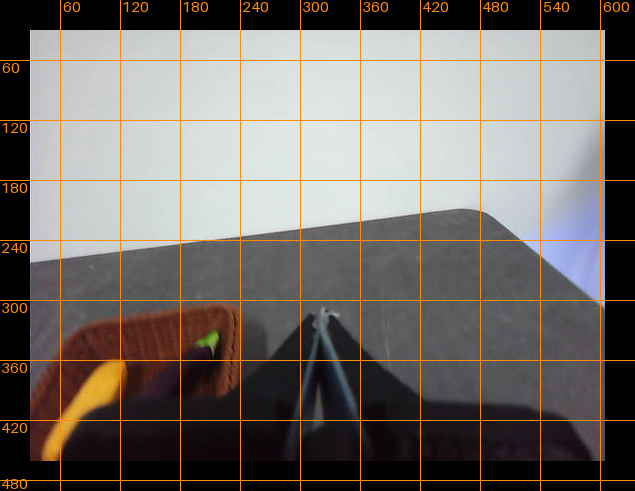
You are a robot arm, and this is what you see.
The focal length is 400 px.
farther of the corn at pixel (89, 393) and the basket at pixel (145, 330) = the basket
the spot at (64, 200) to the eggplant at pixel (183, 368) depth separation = 27.3 cm
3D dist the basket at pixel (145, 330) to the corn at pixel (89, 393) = 9.0 cm
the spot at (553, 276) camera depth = 59.8 cm
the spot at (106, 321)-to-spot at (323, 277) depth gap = 17.2 cm
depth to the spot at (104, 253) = 75.2 cm
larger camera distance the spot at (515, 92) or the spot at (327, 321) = the spot at (515, 92)
